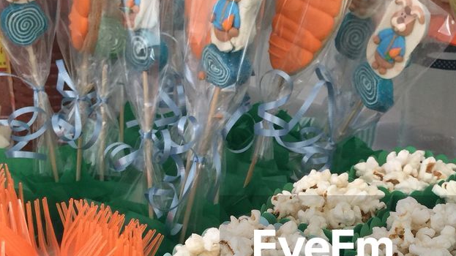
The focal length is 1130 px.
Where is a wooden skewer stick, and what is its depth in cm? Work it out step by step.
Pixel: (148, 139)
Endpoints: (144, 72), (151, 217)
Apparent size = √((151 − 144)² + (217 − 72)²) = 145 px
Physical size ≈ 8.9 cm
Depth = focal length × physical size / apparent size = 1130 × 8.9 / 145 = 69.4 cm
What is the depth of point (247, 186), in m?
0.72
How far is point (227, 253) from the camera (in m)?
0.57
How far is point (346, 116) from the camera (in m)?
0.74
